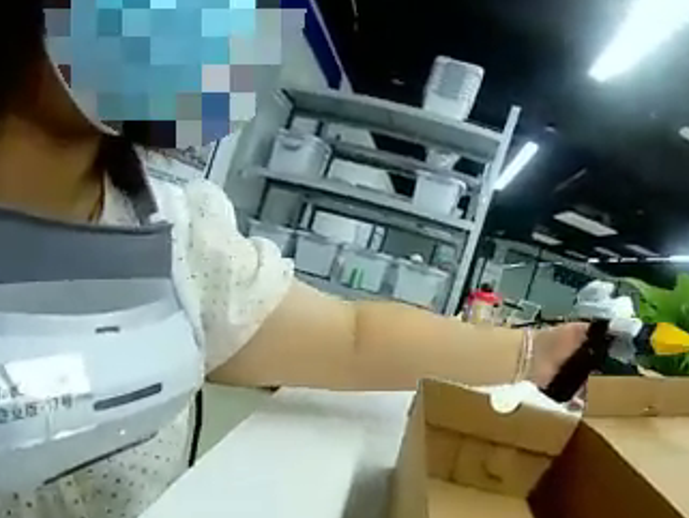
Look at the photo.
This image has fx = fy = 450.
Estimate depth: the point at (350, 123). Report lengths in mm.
3147 mm.
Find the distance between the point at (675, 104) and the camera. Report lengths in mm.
2401 mm.
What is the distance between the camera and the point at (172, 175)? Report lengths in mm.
1998 mm.
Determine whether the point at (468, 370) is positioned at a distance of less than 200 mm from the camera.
No.
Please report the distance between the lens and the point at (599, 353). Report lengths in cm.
42.4 cm.
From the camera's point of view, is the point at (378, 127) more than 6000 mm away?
No.
